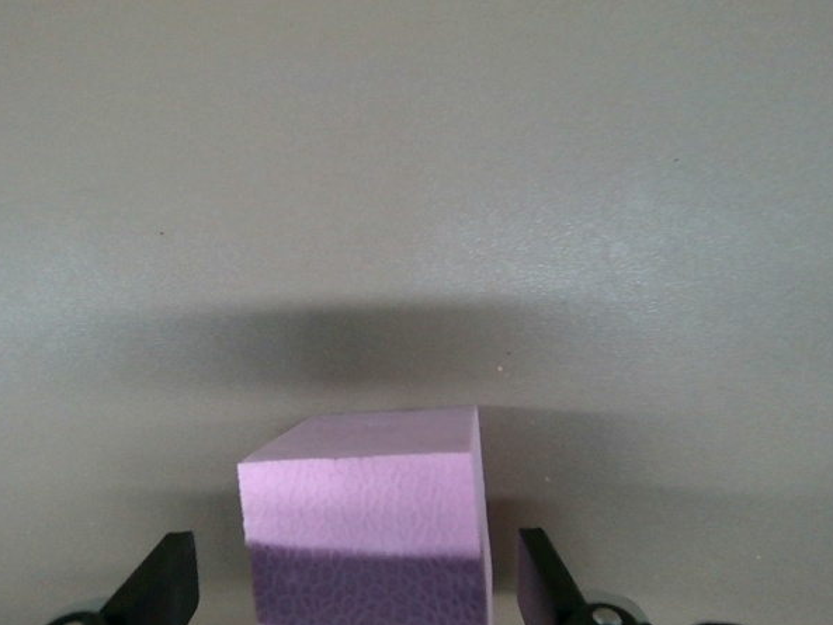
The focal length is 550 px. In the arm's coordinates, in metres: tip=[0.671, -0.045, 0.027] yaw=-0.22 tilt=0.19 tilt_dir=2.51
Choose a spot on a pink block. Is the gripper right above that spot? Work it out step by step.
Pink block: pixel (364, 504)
Where the gripper would land: (357, 537)
Offset right in the image ≈ 0.008 m
Offset up in the image ≈ 0.019 m
Image right, in the arm's axes = (cos(yaw), sin(yaw)) = (cos(-0.22), sin(-0.22)) = (0.976, -0.218)
Image up, in the arm's axes = (-sin(yaw), cos(yaw)) = (0.218, 0.976)
Move = offset right × image right + offset up × image up = 0.008 × (0.976, -0.218) + 0.019 × (0.218, 0.976) = (0.012, 0.017) m
New position = tip + move = (0.671, -0.045) + (0.012, 0.017) = (0.683, -0.028) m
Length of the move = √(0.012² + 0.017²) = 0.021 m
Lined up (within 0.02 m)? 0.021 ≥ 0.02, so no
